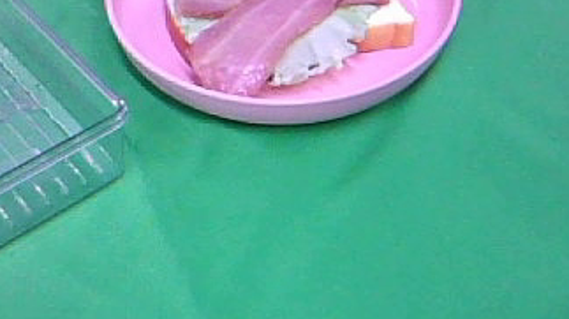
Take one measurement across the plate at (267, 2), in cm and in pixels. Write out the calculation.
True size ≈ 20.7 cm
Edge pixels: (106, 2), (460, 2)
Apparent size = 460 - 106 = 354 px
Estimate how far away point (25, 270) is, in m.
0.427
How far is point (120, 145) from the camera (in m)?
0.447
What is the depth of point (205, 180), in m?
0.461
